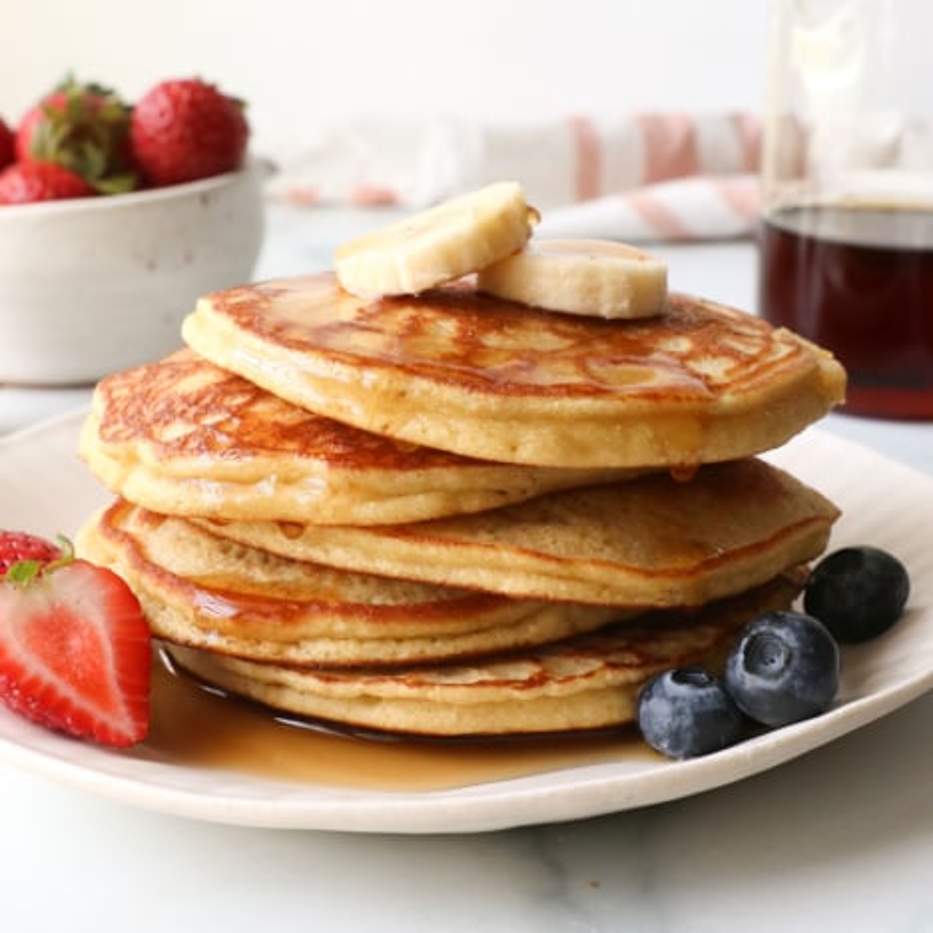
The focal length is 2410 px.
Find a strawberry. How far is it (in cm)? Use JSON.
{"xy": [188, 132], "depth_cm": 55.6}
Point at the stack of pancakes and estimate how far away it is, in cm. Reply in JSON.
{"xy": [455, 501], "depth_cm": 34.4}
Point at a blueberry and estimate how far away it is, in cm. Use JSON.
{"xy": [782, 668], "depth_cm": 33.9}
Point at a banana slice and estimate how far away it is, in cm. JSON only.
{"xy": [437, 244], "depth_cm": 36.6}
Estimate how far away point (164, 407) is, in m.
0.373
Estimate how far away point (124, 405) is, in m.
0.384
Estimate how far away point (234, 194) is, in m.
0.569
